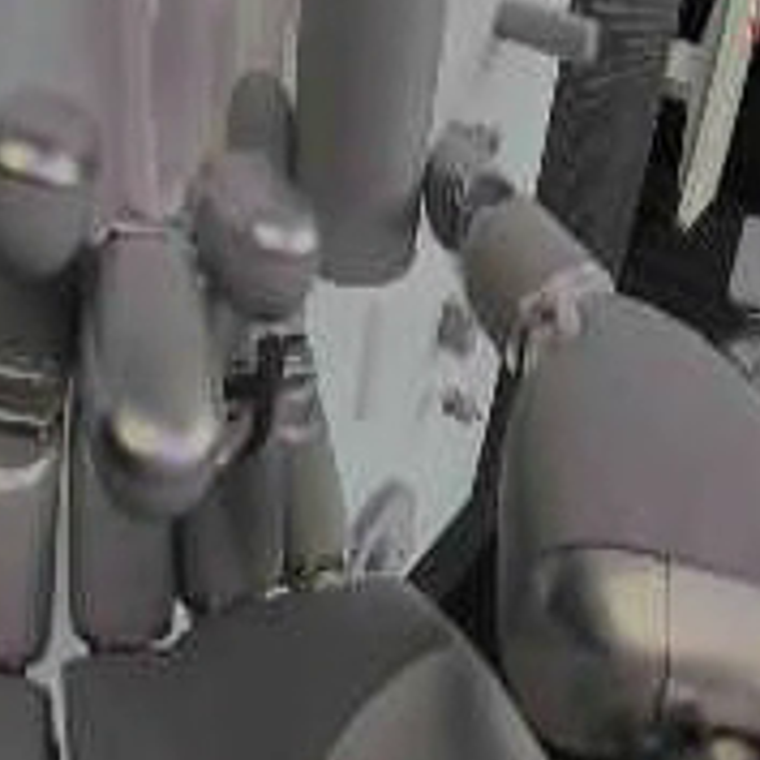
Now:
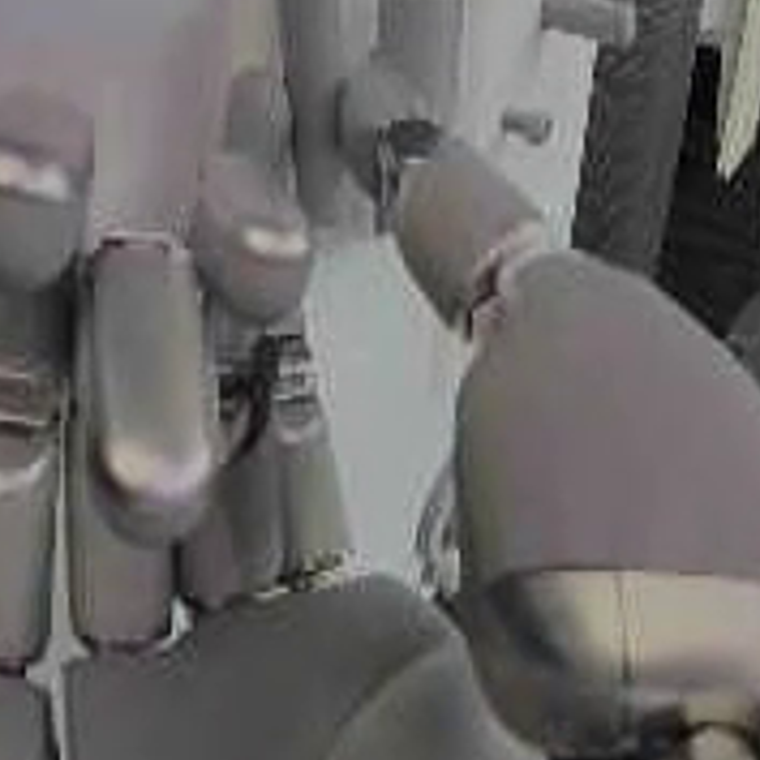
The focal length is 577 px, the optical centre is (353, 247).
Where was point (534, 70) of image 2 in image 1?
[487, 79]
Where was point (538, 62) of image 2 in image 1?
[492, 70]
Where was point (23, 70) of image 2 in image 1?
out of view
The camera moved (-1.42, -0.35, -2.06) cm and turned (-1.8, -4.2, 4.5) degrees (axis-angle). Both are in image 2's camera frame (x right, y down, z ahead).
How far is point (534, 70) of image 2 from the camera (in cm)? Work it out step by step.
Match in image 1: (487, 79)
Lens distortion: too large to triangulate
Depth ~ 26.6 cm
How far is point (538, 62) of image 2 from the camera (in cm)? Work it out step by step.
Match in image 1: (492, 70)
Lens distortion: too large to triangulate
Depth ~ 27.0 cm
